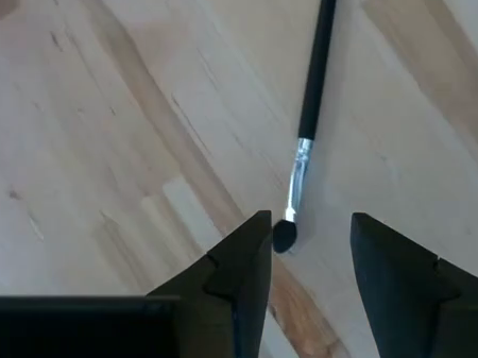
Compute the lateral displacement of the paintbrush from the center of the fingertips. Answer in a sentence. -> Measured sideways from the fingers, the position of the paintbrush is 0.4in left.
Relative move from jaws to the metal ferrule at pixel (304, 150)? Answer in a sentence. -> For the jaws to reach the metal ferrule, they need to travel 0.1in left, 0.7in up and 1.2in forward.
